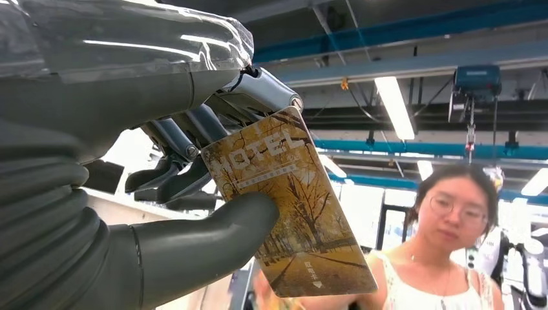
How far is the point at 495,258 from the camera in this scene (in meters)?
1.501
